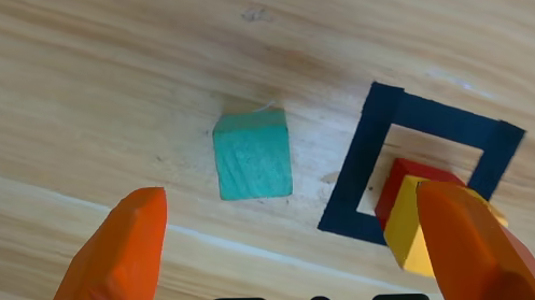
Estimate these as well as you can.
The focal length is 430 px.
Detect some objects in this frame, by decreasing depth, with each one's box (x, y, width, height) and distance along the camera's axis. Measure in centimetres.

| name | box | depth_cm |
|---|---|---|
| red block | [375, 158, 90, 71] | 25.7 |
| green wooden block | [213, 110, 80, 90] | 22.6 |
| yellow block | [384, 175, 123, 101] | 21.2 |

